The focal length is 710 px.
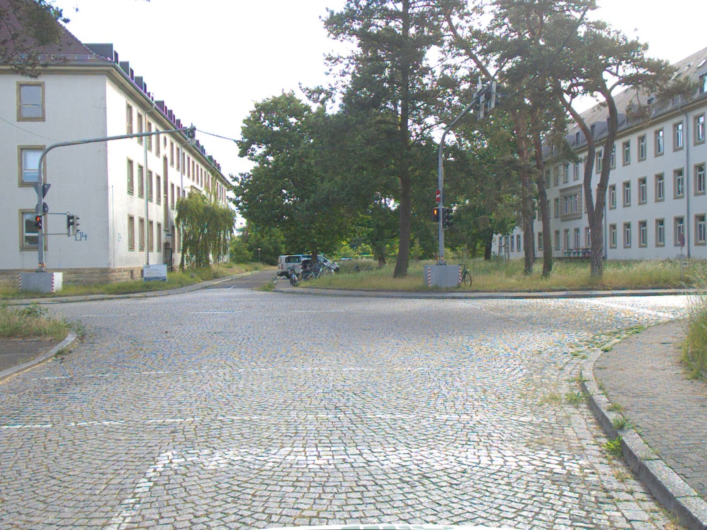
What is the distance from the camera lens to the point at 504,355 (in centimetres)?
1114

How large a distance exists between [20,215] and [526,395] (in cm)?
3876

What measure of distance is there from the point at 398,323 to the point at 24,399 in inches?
378

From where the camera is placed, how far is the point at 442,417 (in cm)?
689

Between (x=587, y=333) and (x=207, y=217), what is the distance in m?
48.6

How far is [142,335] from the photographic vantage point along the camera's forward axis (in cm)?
1488

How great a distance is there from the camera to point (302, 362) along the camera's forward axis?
34.2ft

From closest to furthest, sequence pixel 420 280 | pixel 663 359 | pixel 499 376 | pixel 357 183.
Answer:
pixel 499 376, pixel 663 359, pixel 357 183, pixel 420 280

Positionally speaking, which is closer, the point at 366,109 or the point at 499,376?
the point at 499,376

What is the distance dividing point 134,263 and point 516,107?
1118 inches

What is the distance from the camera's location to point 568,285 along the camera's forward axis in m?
29.6

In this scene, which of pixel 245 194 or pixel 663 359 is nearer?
pixel 663 359

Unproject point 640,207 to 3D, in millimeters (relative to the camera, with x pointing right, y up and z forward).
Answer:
(24677, 4684, 61105)

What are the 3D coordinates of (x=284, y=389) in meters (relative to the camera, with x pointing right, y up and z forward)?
(-0.80, -1.38, 8.30)

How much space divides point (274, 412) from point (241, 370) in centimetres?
268

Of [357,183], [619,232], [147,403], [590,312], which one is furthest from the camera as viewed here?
[619,232]

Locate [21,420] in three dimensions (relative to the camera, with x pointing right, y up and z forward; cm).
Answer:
(-331, -148, 714)

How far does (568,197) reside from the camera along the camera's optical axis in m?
77.6

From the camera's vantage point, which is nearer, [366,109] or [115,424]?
[115,424]

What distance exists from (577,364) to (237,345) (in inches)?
224

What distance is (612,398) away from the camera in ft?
24.3

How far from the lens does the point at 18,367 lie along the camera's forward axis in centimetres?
1061

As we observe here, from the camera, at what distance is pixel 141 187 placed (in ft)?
163
